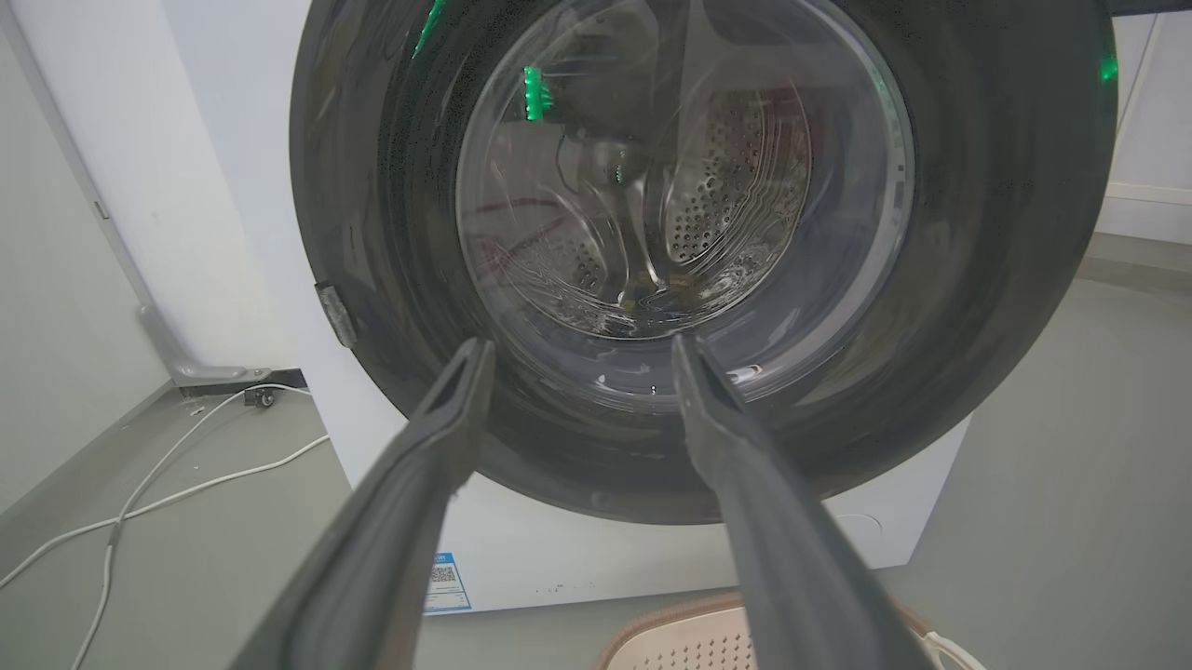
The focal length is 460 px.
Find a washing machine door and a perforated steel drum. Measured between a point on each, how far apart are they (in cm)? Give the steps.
Washing machine door: at (978, 280), depth ≈ 28.7 cm
Perforated steel drum: at (726, 176), depth ≈ 37.4 cm
Gap across the image ≈ 16.6 cm
Depth gap = 37.4 - 28.7 = 8.7 cm
Straight-line distance = sqrt(gap across the image^2 + depth gap^2) = sqrt(16.6^2 + 8.7^2) = 18.7 cm
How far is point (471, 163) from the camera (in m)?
0.310
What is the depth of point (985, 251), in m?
0.279
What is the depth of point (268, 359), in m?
1.050
